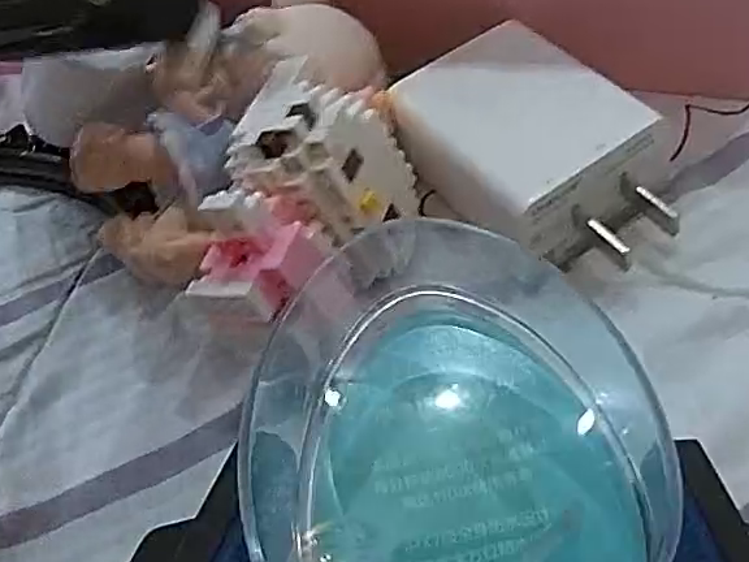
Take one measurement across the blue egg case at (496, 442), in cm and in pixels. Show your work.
Physical span ≈ 5.6 cm
Edges: (239, 507), (659, 402)
Span in pixels = √((659 − 239)² + (507 − 402)²) = 433 px
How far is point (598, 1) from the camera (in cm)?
17.2
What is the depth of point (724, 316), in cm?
14.5
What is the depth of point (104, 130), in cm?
16.1
